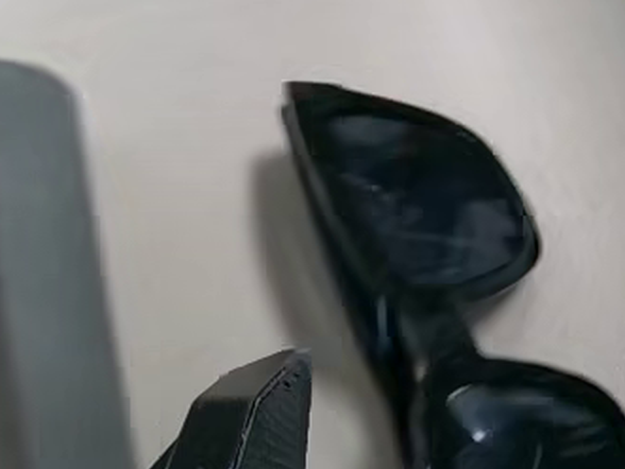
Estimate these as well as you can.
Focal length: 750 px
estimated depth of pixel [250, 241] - 17 cm
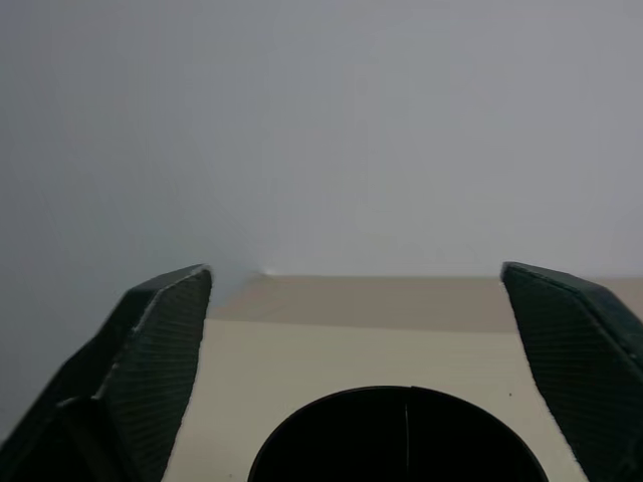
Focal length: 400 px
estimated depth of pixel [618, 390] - 6 cm
